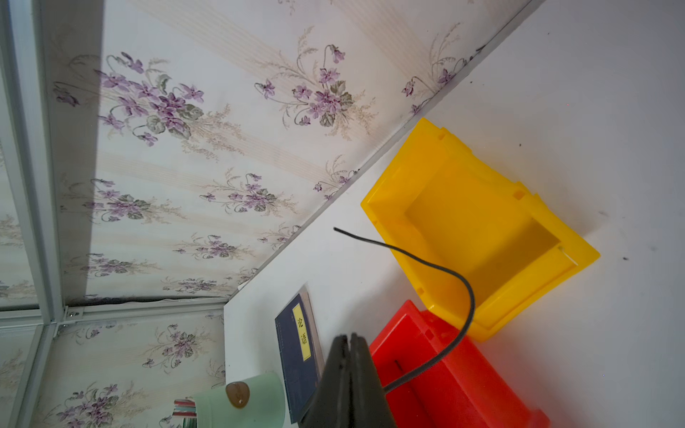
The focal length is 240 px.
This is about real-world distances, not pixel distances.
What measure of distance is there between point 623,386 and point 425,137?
24.9cm

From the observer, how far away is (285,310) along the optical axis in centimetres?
50.8

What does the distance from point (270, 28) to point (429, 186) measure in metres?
0.254

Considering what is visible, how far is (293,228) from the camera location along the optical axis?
57.5 centimetres

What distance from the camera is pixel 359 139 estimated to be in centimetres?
40.3

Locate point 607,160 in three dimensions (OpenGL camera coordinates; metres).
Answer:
(0.228, 0.042, -0.208)

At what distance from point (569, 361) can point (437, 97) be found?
32.1 centimetres

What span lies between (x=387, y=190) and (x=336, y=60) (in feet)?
0.536

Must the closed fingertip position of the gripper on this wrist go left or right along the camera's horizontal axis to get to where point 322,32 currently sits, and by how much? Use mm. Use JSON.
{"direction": "left", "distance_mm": 26}

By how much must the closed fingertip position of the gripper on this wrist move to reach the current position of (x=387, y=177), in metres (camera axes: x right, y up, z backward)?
(0.050, 0.089, -0.188)

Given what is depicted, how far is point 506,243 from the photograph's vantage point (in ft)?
0.813

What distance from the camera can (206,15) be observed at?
0.774 ft

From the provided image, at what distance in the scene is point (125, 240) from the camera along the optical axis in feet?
1.574

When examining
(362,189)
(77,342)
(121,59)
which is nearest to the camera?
(121,59)

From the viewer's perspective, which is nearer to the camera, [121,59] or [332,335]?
[121,59]

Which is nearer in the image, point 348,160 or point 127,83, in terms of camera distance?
point 127,83

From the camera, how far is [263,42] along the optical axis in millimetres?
266

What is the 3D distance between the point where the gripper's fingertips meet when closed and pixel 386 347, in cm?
19.4

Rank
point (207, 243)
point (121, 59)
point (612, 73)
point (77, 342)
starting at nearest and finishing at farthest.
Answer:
point (612, 73) → point (121, 59) → point (207, 243) → point (77, 342)

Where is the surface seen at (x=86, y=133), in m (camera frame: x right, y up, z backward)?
(-0.321, 0.091, -0.297)

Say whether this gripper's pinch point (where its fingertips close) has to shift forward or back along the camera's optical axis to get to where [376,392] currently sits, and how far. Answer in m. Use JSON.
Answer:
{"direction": "back", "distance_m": 0.029}

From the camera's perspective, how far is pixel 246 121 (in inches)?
13.22

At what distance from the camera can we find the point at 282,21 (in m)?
0.255

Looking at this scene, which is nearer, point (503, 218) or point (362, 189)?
point (503, 218)

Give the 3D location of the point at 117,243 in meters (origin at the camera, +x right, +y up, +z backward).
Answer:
(-0.454, -0.058, -0.479)

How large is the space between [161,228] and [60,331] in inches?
16.49

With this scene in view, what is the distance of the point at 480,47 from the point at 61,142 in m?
0.547
